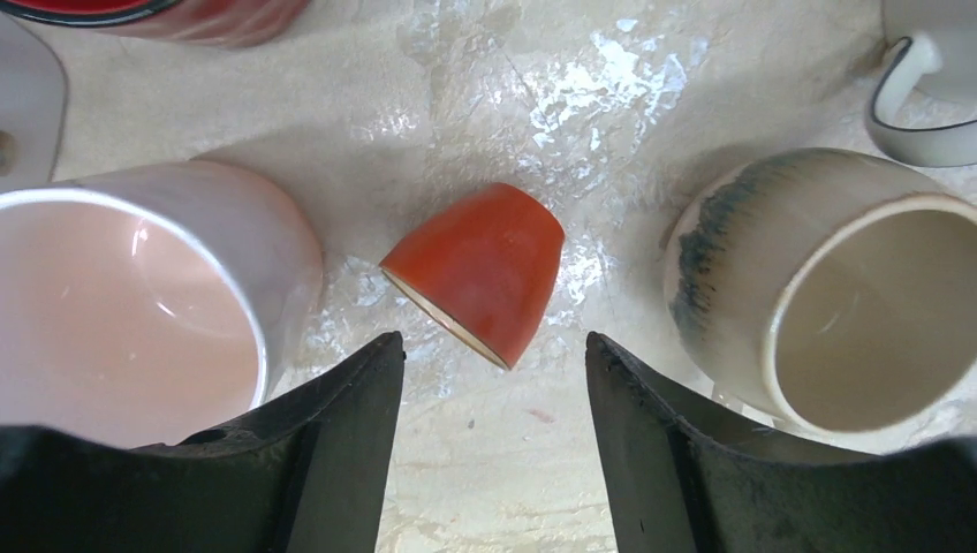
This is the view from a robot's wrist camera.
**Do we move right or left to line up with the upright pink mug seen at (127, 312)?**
left

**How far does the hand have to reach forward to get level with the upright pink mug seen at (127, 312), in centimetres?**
4.6

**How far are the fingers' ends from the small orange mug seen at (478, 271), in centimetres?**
3.8

